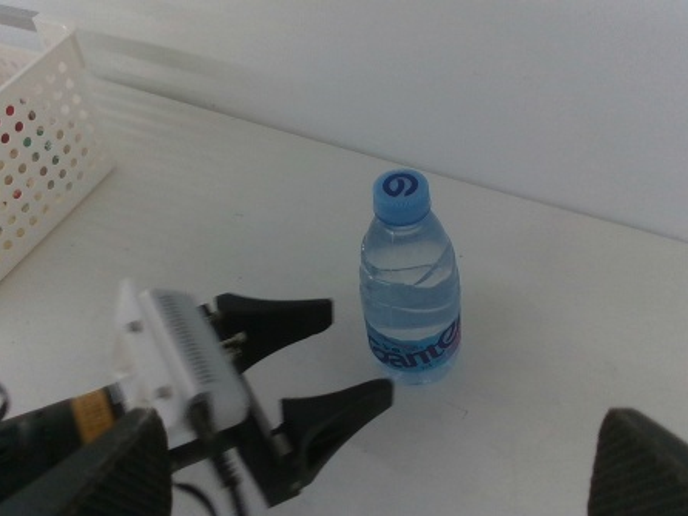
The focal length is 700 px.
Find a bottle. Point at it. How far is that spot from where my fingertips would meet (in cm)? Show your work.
Where the fingertips would meet: at (375, 468), depth ≈ 11.9 cm
Bottle: at (412, 293), depth ≈ 40.5 cm
Forward = object depth - fingertip depth = 40.5 - 11.9 = 28.6 cm
Right of the fingertips ≈ 3.9 cm
Down from the fingertips ≈ -2.5 cm
Distance = √(forward² + right² + down²) = √(28.6² + 3.9² + (-2.5)²) = 29.0 cm
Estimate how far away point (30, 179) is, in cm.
57.3
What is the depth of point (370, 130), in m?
0.636
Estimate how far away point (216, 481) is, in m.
0.453
